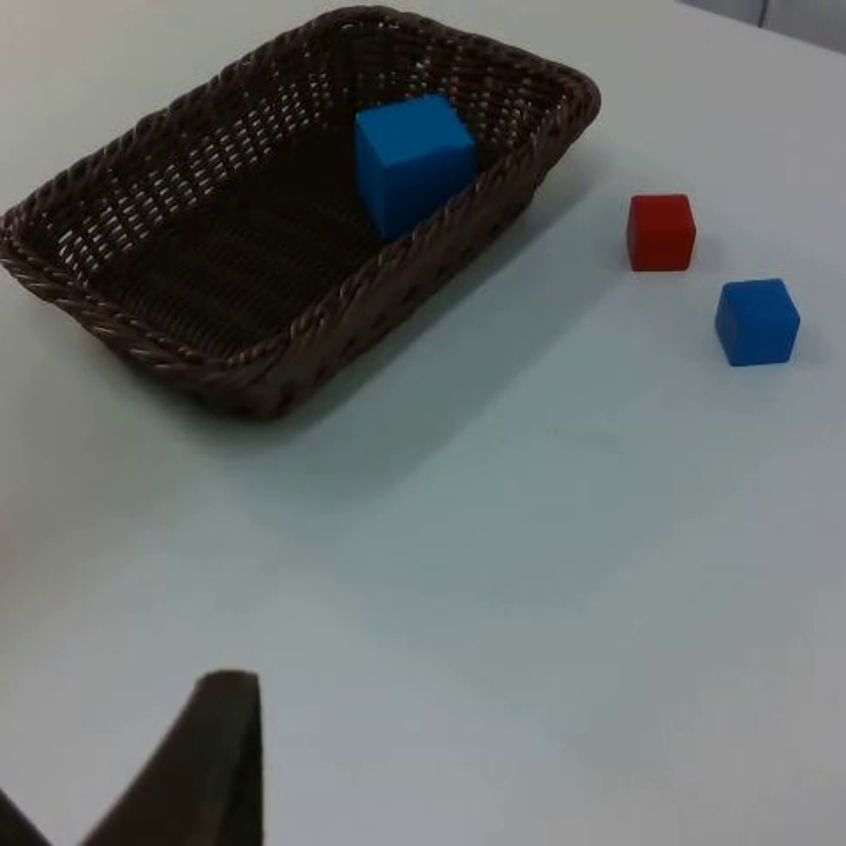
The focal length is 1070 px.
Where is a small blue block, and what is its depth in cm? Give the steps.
Location: (758, 318)
Edges: (754, 280), (761, 363)
Apparent size = sqrt((761 - 754)^2 + (363 - 280)^2) = 83 px
Real size: about 4.0 cm
Depth = focal length * real size / apparent size = 1070 * 4.0 / 83 = 51.6 cm
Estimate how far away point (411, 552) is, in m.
0.47
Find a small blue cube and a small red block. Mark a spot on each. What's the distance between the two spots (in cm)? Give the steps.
Small blue cube: pixel (415, 141), depth: about 55.6 cm
Small red block: pixel (661, 221), depth: about 56.0 cm
Gap across the image: about 13.4 cm
Depth gap = 56.0 - 55.6 = 0.4 cm
Distance = sqrt(gap across the image^2 + depth gap^2) = sqrt(13.4^2 + 0.4^2) = 13.4 cm
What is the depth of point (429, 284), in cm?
55.8
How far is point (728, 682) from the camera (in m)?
0.42
